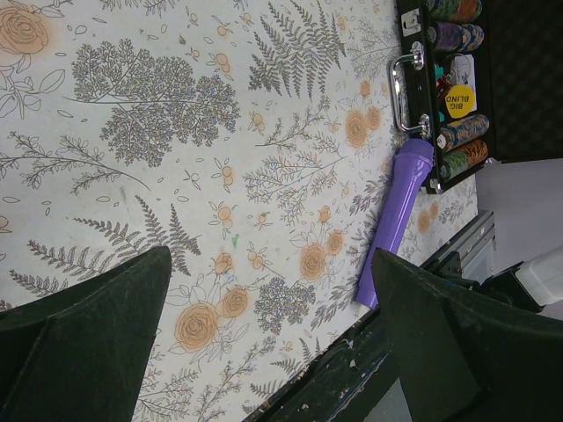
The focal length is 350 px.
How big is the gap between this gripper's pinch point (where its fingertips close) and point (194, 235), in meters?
0.15

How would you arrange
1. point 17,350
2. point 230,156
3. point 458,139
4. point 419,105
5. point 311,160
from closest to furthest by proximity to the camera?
point 17,350
point 230,156
point 311,160
point 419,105
point 458,139

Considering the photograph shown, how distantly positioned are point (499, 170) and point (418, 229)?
318 millimetres

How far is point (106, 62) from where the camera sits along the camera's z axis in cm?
23.5

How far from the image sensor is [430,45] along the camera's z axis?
45.6 centimetres

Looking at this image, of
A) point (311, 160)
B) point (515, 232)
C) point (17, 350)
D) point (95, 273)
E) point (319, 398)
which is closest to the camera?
point (17, 350)

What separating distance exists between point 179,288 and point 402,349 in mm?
203

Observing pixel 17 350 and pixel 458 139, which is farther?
pixel 458 139

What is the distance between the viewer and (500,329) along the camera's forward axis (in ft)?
0.22

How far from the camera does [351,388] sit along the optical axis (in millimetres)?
443

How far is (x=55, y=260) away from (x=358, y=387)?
395 mm

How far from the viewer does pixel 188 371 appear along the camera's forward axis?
28.7cm

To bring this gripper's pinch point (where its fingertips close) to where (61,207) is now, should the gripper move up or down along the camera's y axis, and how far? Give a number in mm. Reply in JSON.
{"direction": "up", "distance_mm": 22}

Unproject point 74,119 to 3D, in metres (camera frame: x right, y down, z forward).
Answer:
(-0.131, -0.062, 0.224)

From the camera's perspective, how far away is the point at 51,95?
0.21m

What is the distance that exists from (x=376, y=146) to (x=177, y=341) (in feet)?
1.10

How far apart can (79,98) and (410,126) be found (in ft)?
1.39

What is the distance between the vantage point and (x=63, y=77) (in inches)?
8.62

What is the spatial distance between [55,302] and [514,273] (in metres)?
0.55

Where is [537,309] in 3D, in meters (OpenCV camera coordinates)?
(0.360, 0.131, 0.465)

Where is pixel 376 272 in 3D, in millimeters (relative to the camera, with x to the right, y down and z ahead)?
(43, 25, 145)

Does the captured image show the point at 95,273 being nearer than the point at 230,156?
Yes

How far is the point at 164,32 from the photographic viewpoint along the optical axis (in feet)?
0.85

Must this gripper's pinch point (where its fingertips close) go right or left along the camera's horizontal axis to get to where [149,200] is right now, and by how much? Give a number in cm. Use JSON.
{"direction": "left", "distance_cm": 9.3}

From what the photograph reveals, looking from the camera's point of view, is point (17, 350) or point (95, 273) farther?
point (95, 273)

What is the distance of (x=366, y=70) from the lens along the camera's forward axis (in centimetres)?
43.1

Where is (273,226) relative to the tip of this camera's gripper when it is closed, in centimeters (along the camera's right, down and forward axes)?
(0.0, -0.6, 19.2)
